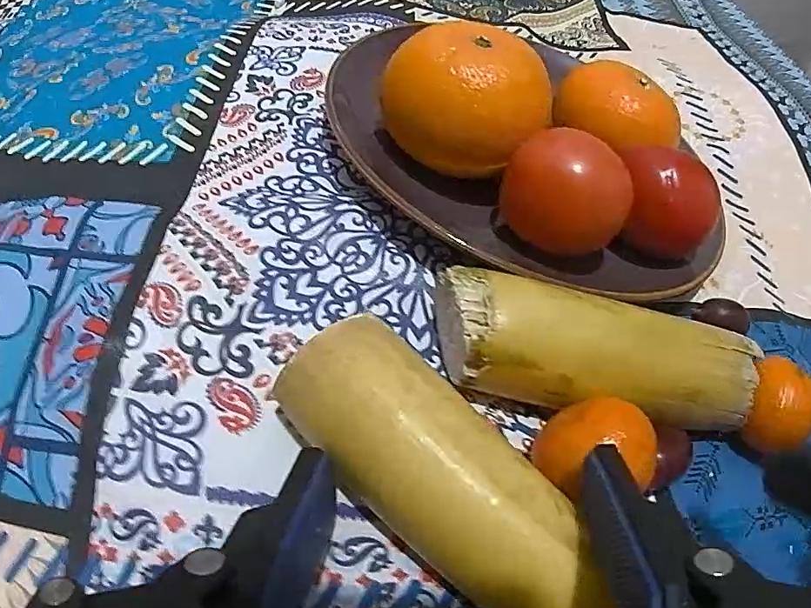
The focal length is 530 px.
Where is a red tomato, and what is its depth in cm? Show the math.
Location: (563, 194)
Endpoints: (510, 159), (621, 226)
Apparent size = sqrt((621 - 510)^2 + (226 - 159)^2) = 130 px
Physical size ≈ 4.5 cm
Depth = focal length * physical size / apparent size = 530 * 4.5 / 130 = 18.3 cm
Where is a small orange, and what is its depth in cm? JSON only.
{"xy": [786, 410], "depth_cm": 16.3}
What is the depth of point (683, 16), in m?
0.40
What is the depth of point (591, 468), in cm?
10.9
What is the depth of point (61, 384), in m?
0.12
